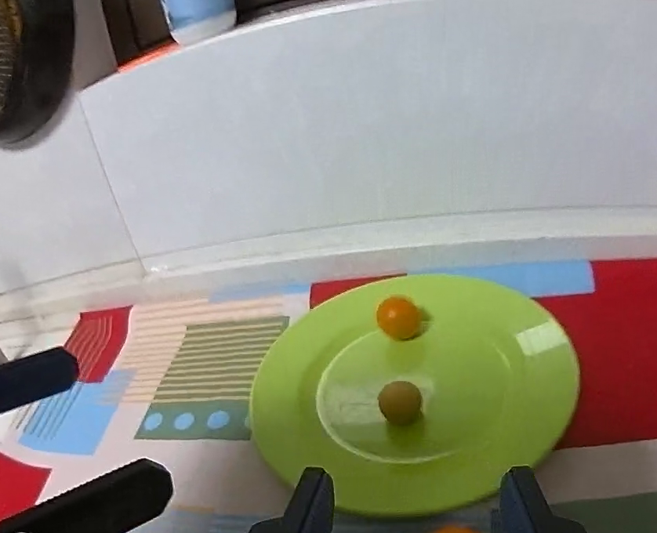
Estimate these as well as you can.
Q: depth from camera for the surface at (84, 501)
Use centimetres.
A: Roughly 9.6 centimetres from the viewpoint.
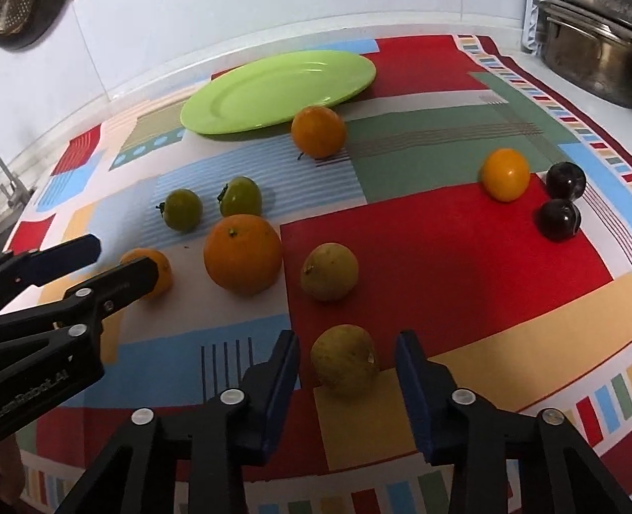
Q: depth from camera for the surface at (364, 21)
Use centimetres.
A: Roughly 35.2 centimetres from the viewpoint.
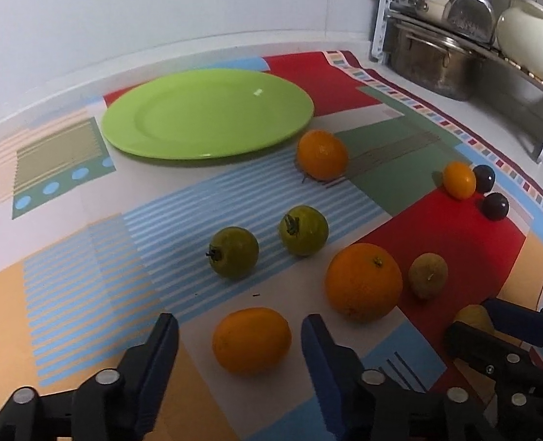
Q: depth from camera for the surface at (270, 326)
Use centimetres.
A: Roughly 11.9 centimetres from the viewpoint.
